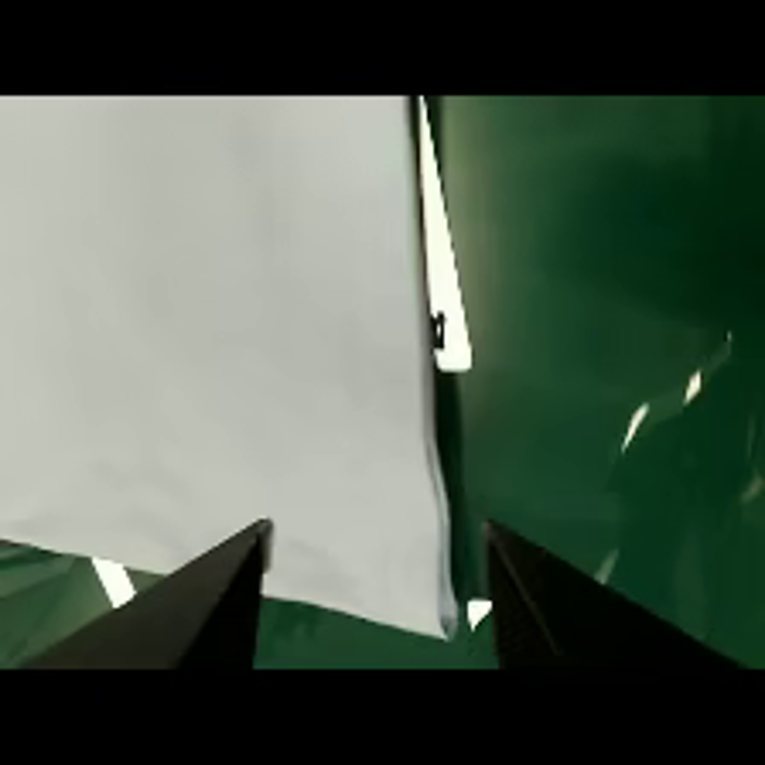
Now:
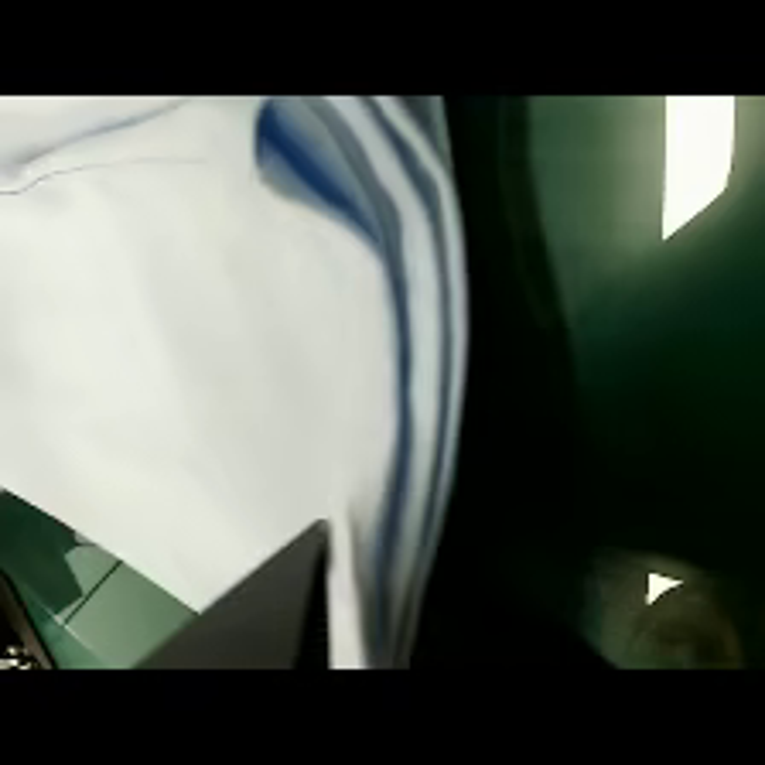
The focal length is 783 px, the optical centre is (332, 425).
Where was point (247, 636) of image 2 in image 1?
on the gripper
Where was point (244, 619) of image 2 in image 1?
on the gripper
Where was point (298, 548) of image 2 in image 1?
on the gripper
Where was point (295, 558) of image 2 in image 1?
on the gripper
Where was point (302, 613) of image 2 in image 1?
on the gripper
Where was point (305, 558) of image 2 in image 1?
on the gripper
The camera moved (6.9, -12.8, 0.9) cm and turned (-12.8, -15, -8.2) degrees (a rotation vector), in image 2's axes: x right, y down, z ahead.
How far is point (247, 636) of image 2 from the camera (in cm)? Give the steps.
Match in image 1: it moves with the camera, so can't triangulate
Estimated depth ≈ 11.2 cm
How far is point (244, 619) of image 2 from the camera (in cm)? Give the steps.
Match in image 1: it moves with the camera, so can't triangulate
Estimated depth ≈ 11.7 cm
